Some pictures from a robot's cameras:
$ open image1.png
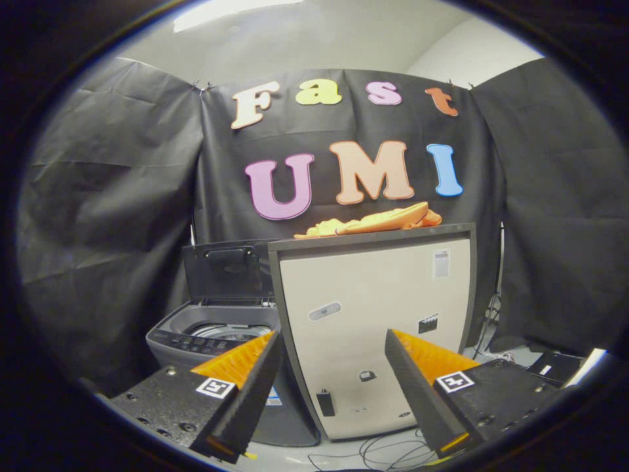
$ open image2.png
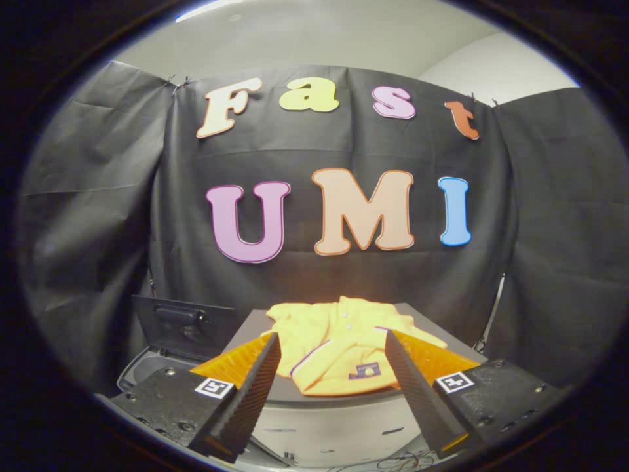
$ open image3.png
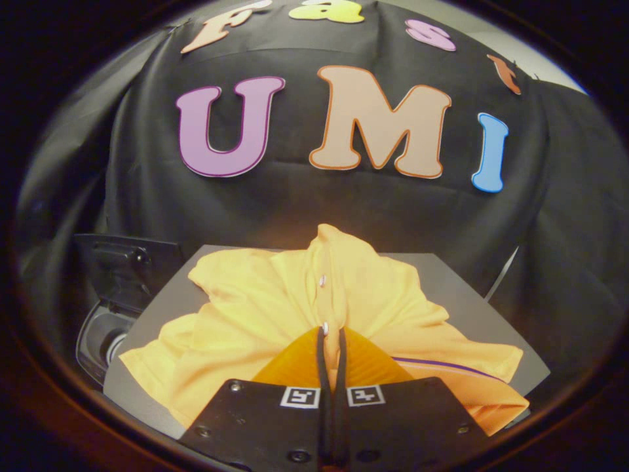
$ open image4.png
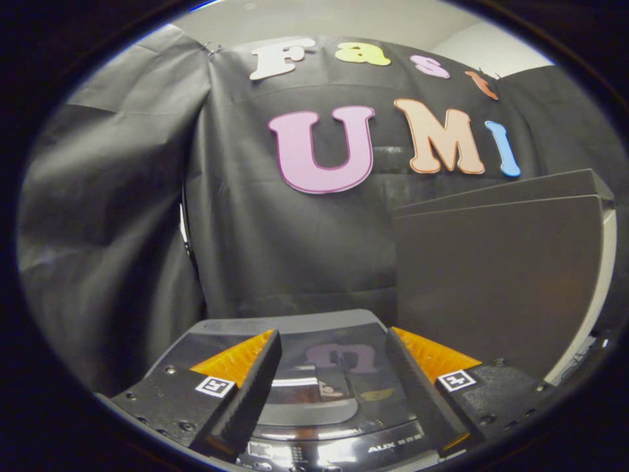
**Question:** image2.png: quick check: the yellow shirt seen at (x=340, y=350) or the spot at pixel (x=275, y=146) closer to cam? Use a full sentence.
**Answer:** Looking at the yellow shirt seen at (x=340, y=350) and the spot at pixel (x=275, y=146), the camera sits closer to the yellow shirt seen at (x=340, y=350).

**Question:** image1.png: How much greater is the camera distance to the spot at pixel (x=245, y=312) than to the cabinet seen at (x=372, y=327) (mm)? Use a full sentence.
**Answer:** Seen from the camera, the spot at pixel (x=245, y=312) lies further off than the cabinet seen at (x=372, y=327) by about 271 mm.

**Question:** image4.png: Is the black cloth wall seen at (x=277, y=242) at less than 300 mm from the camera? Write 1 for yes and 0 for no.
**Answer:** 0

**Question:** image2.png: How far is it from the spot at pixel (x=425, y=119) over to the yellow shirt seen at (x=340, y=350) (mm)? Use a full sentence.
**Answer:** The segment joining the spot at pixel (x=425, y=119) and the yellow shirt seen at (x=340, y=350) has a length of 887 mm.

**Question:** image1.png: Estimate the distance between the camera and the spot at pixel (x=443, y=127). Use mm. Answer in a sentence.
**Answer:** The distance between the camera and the spot at pixel (x=443, y=127) comes out to 784 mm.

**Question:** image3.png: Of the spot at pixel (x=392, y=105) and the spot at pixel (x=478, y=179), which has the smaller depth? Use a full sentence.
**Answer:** Between the spot at pixel (x=478, y=179) and the spot at pixel (x=392, y=105), the nearer to the camera turns out to be the spot at pixel (x=392, y=105).

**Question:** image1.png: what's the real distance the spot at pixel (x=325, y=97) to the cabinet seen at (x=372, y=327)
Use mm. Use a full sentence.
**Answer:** The distance from the spot at pixel (x=325, y=97) to the cabinet seen at (x=372, y=327) is 1060 mm.

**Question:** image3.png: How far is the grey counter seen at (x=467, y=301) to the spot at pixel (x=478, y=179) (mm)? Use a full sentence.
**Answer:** The vector from the grey counter seen at (x=467, y=301) to the spot at pixel (x=478, y=179) has a length of 461 mm.

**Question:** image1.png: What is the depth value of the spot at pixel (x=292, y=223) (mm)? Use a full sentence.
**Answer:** From where the picture was taken, the spot at pixel (x=292, y=223) is about 884 mm away.

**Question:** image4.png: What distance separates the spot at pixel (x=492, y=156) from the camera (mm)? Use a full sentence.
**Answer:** The spot at pixel (x=492, y=156) appears at a camera distance of 534 mm.

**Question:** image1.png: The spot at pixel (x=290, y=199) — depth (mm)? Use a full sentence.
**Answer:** The estimated depth of the spot at pixel (x=290, y=199) from the camera is 872 mm.

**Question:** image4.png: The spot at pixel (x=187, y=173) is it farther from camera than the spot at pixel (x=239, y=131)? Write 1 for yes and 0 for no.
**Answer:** 0

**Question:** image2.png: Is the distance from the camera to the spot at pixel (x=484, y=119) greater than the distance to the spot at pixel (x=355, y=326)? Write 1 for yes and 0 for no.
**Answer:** 1

